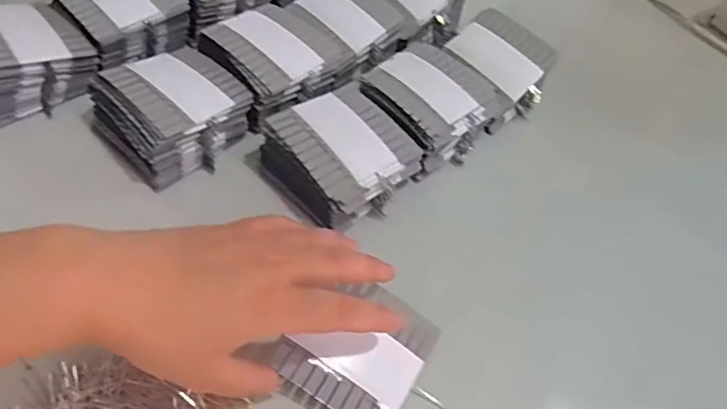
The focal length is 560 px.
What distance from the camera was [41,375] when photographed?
1.031ft

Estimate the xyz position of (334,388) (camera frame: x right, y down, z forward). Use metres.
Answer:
(-0.016, 0.105, 0.320)

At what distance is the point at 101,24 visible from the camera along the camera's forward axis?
418 millimetres

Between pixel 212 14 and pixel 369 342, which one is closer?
pixel 369 342

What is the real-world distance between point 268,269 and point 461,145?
0.213m

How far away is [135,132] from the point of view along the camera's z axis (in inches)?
14.76

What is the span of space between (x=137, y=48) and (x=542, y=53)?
0.324 m

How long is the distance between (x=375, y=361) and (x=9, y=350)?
0.186 m

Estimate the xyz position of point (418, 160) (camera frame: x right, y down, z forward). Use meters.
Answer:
(0.039, -0.032, 0.400)

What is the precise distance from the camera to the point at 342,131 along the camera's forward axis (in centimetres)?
38.9

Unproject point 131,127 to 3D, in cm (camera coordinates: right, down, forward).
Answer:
(-15.7, -5.2, 37.7)

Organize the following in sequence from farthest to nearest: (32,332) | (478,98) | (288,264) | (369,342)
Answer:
(478,98), (369,342), (288,264), (32,332)

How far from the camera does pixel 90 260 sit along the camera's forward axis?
23.1 cm

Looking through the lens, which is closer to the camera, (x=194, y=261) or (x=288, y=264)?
(x=194, y=261)

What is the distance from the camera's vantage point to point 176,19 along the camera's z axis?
45.5 cm

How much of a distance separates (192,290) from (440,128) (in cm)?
23.0

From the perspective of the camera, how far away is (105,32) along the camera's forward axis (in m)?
0.419

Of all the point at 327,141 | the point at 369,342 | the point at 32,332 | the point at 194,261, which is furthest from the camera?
the point at 327,141

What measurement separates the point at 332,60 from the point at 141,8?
0.505 ft

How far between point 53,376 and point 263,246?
0.143m

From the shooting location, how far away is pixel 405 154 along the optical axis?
39.2 centimetres

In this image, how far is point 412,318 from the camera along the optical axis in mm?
349

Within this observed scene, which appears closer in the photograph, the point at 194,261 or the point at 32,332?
the point at 32,332
